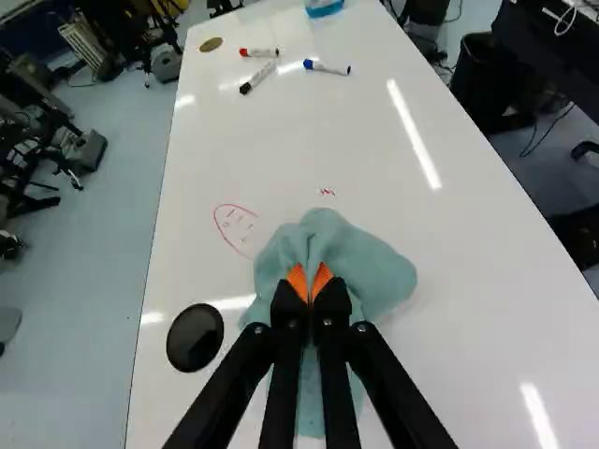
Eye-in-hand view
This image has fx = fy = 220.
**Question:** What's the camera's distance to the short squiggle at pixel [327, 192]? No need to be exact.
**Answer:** 37 cm

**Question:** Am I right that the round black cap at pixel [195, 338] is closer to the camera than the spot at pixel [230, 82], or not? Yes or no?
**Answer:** yes

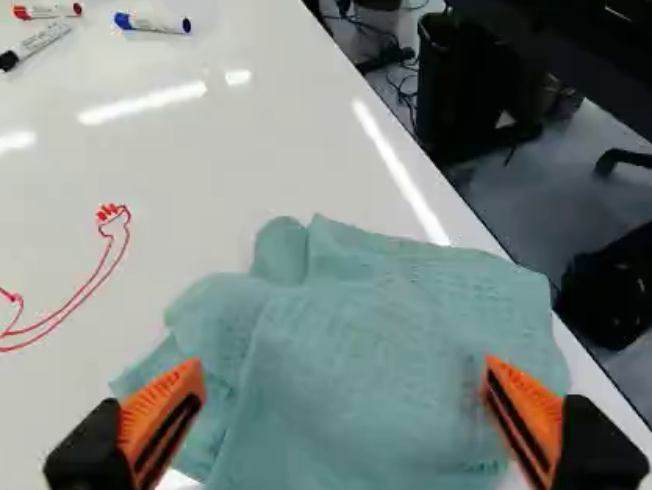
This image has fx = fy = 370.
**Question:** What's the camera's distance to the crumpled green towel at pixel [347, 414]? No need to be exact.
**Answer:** 16 cm

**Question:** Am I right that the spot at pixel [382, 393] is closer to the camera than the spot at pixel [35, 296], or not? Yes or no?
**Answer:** yes

